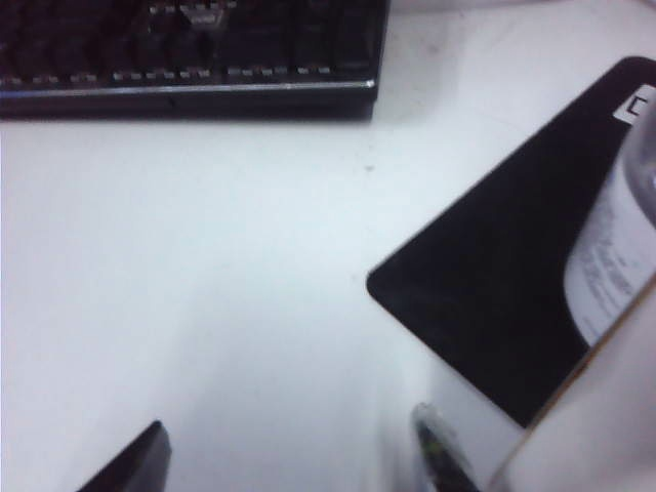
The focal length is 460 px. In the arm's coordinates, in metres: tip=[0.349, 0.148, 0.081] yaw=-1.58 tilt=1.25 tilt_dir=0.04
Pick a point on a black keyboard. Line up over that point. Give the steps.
Black keyboard: pixel (74, 55)
Spot straight below the gripper: below the picture
Offset right in the picture ≈ -0.135 m
Offset up in the picture ≈ 0.198 m
Picture right, in the arm's axes = (cos(yaw), sin(yaw)) = (cos(-1.58), sin(-1.58)) = (-0.009, -1.000)
Picture up, in the arm's axes = (-sin(yaw), cos(yaw)) = (1.000, -0.009)
Move = offset right × picture right + offset up × picture up = -0.135 × (-0.009, -1.000) + 0.198 × (1.000, -0.009) = (0.199, 0.133) m
Target = tip + move = (0.349, 0.148) + (0.199, 0.133) = (0.548, 0.281) m
Length of the move = √(0.199² + 0.133²) = 0.239 m
Already lined up (within 0.02 m)? 0.239 ≥ 0.02, so no
